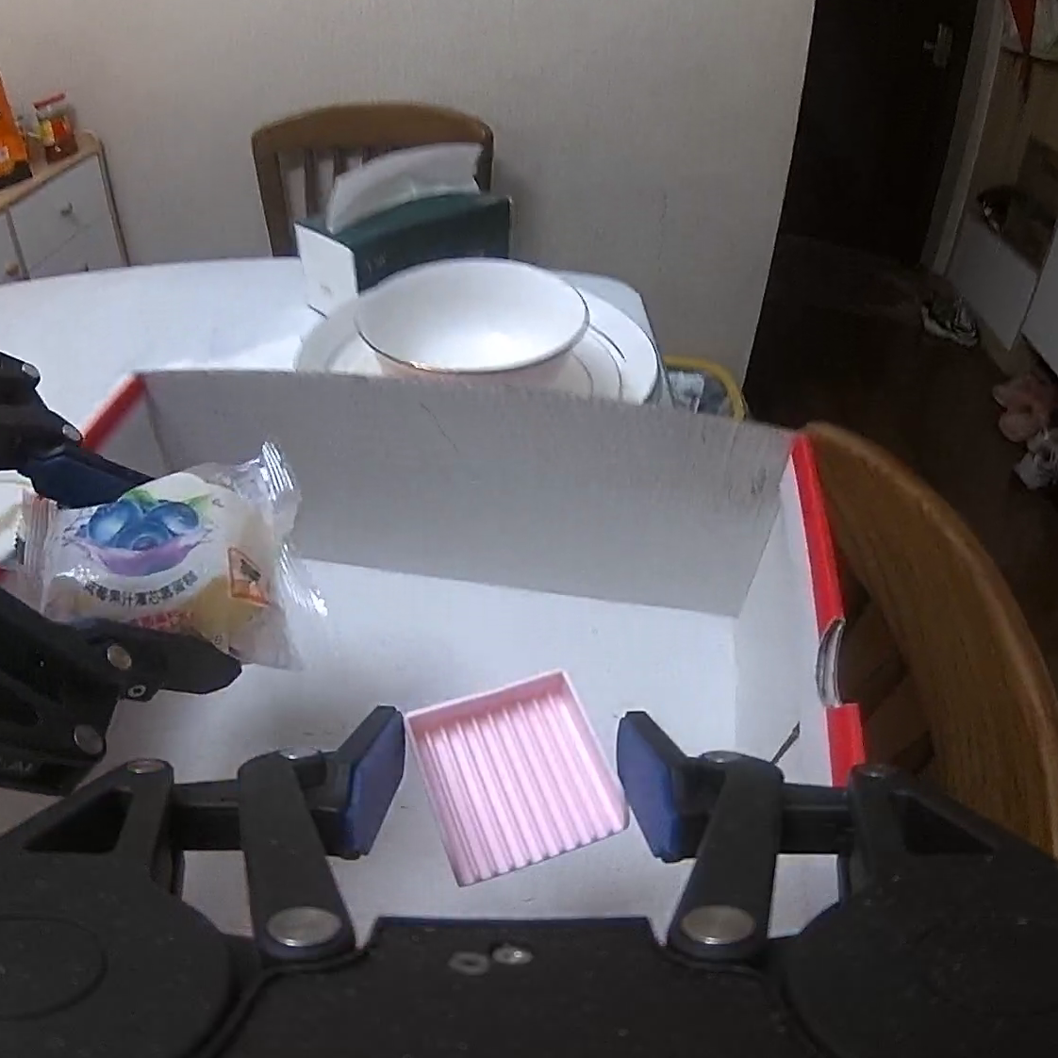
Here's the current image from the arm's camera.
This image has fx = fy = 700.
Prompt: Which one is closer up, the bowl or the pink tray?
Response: The pink tray.

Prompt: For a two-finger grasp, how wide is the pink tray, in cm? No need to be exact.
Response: Approximately 4 cm.

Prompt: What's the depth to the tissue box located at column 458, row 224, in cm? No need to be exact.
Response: Approximately 48 cm.

